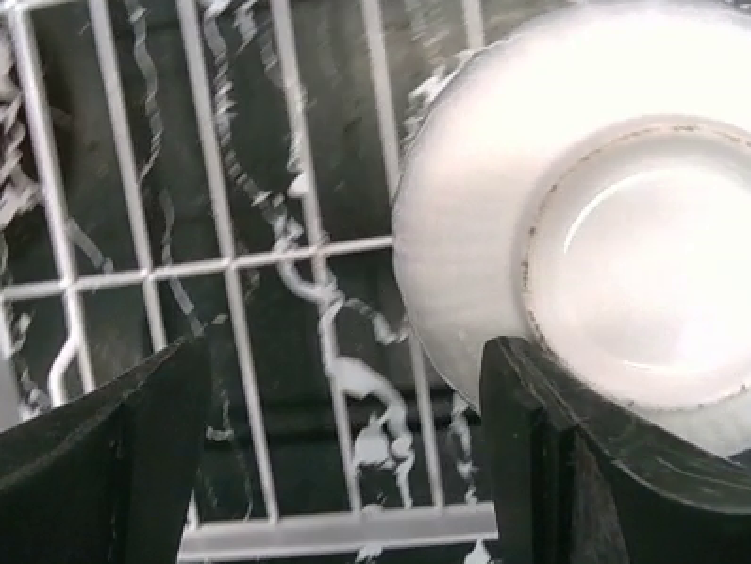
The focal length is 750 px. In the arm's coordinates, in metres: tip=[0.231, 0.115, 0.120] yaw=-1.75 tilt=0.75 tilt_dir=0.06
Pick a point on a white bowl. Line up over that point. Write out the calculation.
White bowl: pixel (646, 189)
Where the gripper would land: (419, 268)
Error right in the picture ≈ 0.054 m
Error up in the picture ≈ 0.033 m
Picture right, in the arm's axes = (cos(yaw), sin(yaw)) = (cos(-1.75), sin(-1.75)) = (-0.178, -0.984)
Picture up, in the arm's axes = (-sin(yaw), cos(yaw)) = (0.984, -0.178)
Move = error right · picture right + error up · picture up = 0.054 · (-0.178, -0.984) + 0.033 · (0.984, -0.178) = (0.023, -0.059) m
Goal = tip + move = (0.231, 0.115) + (0.023, -0.059) = (0.254, 0.056) m
Length of the move = √(0.023² + (-0.059)²) = 0.063 m
Lined up already (within 0.02 m)? 0.063 ≥ 0.02, so no
